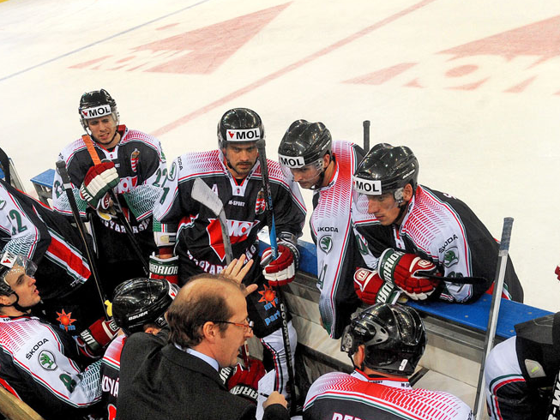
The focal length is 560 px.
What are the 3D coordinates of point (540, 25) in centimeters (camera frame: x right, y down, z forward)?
(354, -249, 780)

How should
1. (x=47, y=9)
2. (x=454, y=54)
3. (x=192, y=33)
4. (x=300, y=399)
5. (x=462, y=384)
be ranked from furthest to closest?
(x=47, y=9) → (x=192, y=33) → (x=454, y=54) → (x=300, y=399) → (x=462, y=384)

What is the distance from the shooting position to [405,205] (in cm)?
254

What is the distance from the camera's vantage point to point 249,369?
269cm

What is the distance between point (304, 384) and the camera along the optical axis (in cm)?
344

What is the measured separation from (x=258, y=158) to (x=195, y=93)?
5.44 m

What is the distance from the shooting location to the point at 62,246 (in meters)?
3.56

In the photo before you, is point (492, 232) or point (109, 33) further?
point (109, 33)

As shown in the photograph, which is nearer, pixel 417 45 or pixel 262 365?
pixel 262 365

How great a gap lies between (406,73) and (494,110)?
6.00ft

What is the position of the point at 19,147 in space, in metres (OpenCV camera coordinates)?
(-3.65, -0.85, 8.08)

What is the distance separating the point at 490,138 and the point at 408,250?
313 centimetres

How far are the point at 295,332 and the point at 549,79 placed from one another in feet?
14.6

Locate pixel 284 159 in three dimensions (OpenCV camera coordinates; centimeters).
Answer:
(2, -25, 289)

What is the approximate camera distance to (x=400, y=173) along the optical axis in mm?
2400

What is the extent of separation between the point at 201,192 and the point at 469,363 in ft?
5.21

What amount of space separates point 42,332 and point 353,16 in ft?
29.7

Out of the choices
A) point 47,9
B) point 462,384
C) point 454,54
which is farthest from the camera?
point 47,9

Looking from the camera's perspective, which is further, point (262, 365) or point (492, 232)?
point (492, 232)

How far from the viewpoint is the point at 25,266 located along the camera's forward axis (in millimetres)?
2804

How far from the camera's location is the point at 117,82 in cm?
986

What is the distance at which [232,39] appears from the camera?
10.8 m

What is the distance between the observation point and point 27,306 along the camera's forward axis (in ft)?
8.60
